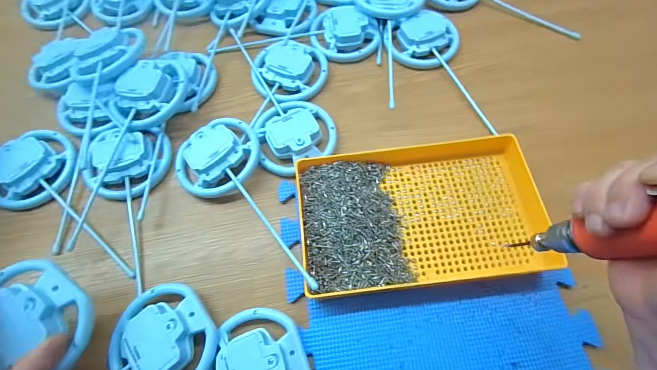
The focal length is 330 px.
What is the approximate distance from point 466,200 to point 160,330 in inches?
12.98

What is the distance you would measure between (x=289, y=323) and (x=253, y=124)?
0.238 metres

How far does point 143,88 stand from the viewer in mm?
410

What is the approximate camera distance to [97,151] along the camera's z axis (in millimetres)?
405

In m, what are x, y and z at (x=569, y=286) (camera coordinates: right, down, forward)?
(0.245, 0.103, 0.339)

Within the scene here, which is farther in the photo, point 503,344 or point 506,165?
point 506,165

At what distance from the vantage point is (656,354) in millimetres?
198

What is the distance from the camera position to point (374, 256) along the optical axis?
0.321 meters

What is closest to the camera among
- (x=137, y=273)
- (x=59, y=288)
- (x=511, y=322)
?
(x=59, y=288)

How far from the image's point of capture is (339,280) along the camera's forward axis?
0.319 metres

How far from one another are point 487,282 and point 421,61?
30.2 cm

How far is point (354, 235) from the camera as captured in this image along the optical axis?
1.071 feet

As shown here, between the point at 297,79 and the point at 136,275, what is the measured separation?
301 millimetres

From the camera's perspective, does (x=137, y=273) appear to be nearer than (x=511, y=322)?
No

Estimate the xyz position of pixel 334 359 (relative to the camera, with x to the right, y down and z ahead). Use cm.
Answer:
(0.5, 16.5, 31.5)

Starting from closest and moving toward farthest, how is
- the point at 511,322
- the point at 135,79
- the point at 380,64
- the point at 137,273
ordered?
1. the point at 511,322
2. the point at 137,273
3. the point at 135,79
4. the point at 380,64

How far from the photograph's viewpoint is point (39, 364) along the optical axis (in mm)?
258

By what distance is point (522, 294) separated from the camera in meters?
0.333

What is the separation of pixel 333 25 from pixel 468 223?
32.8cm

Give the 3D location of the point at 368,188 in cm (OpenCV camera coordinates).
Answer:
(4.3, 0.4, 36.3)

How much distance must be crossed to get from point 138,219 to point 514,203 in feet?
1.359

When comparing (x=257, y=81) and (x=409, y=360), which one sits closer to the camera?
(x=409, y=360)

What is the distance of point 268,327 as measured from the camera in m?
0.326
